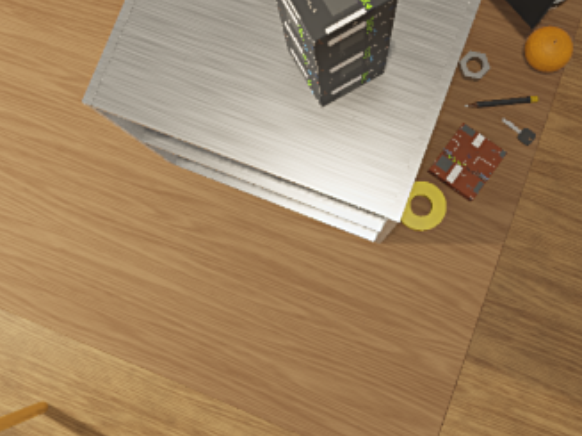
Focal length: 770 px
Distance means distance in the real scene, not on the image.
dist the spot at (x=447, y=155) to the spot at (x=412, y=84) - 0.385 metres
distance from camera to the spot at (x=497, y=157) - 1.102 metres
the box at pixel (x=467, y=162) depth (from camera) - 1.104 metres
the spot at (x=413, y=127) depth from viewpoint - 0.736 metres
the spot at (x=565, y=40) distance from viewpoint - 1.079 metres
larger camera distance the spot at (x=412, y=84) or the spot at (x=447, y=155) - The spot at (x=447, y=155)
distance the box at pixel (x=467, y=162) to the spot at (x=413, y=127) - 0.392 metres
